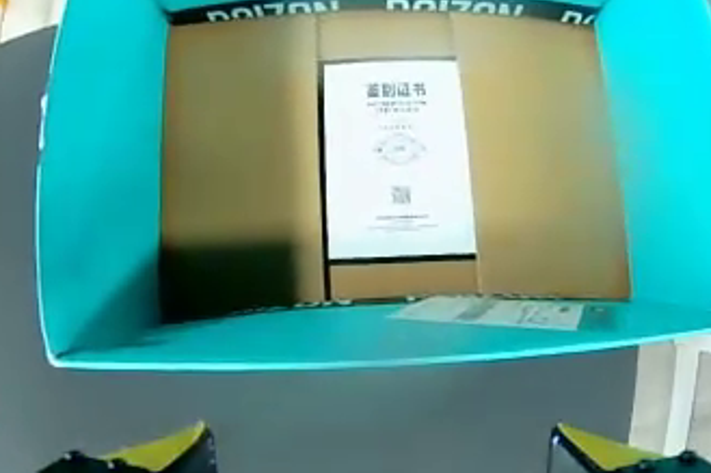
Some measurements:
The paper sheet less wide than 5 cm? no
What's the z-distance of the paper sheet from the camera? 34.4 cm
